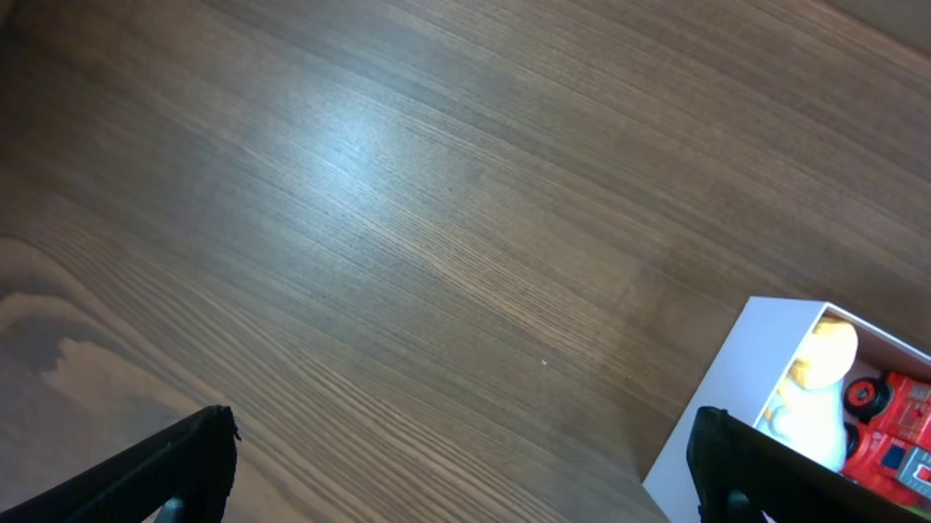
Query: Exercise: find the lateral displacement from the fingertips to the red toy truck at (888, 401).
Result: 13.0in to the right
Query: Along the line the hand is pointing, how far ahead of the fingertips does the red toy truck at (888, 401) lie?
Result: Approx. 8.3in
